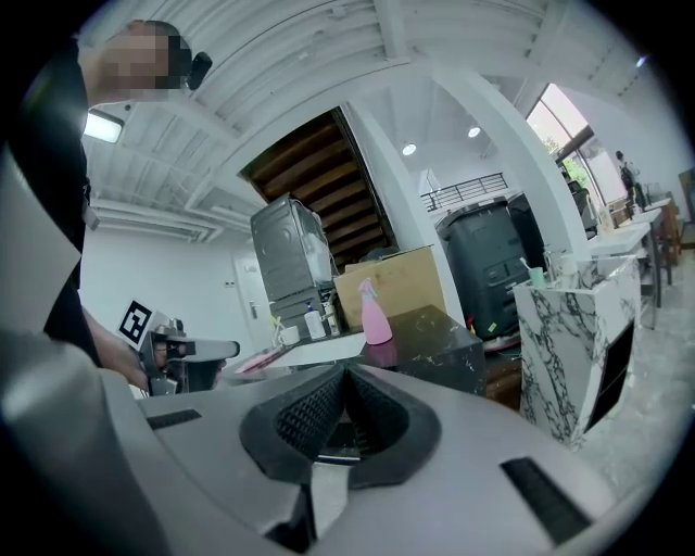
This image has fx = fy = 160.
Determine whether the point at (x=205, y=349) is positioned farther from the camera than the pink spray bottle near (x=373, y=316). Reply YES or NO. NO
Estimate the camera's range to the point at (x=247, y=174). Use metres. Looks like 1.591 metres.
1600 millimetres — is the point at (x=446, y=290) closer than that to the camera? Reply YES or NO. YES
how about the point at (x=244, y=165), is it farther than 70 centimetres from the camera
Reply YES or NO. YES
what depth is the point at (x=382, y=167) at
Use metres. Roughly 1.231 metres from the viewpoint.
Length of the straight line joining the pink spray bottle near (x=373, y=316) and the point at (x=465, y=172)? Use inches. They're about 215.3 inches apart.
